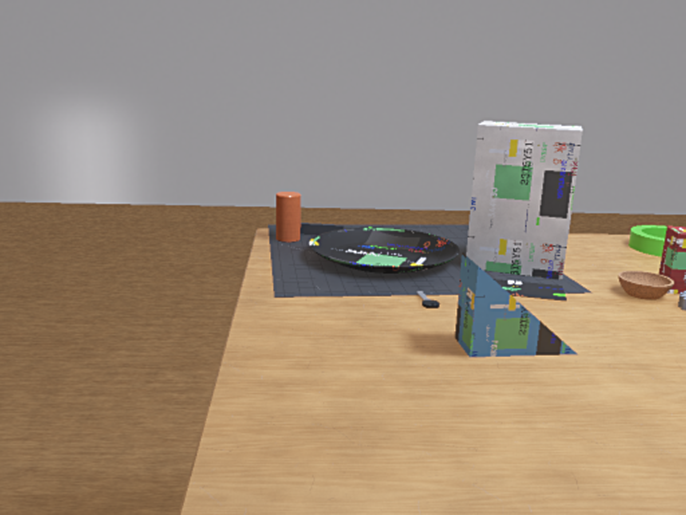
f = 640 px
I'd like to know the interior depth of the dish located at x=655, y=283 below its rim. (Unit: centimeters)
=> approx. 1.5 centimetres
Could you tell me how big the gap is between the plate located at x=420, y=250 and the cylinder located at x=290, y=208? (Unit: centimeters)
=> approx. 4.3 centimetres
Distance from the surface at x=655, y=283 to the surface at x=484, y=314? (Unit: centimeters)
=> approx. 31.6 centimetres
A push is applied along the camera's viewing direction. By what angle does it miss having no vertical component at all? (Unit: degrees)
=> approx. 16°
